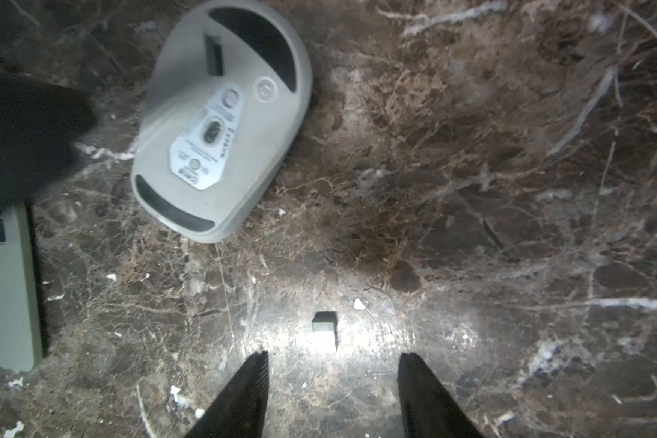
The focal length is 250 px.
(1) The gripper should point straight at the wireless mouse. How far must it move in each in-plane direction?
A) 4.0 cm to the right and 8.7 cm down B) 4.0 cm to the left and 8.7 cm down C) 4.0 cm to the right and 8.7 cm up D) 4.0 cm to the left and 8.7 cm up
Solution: D)
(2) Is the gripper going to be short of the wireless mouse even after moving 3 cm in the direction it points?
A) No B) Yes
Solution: B)
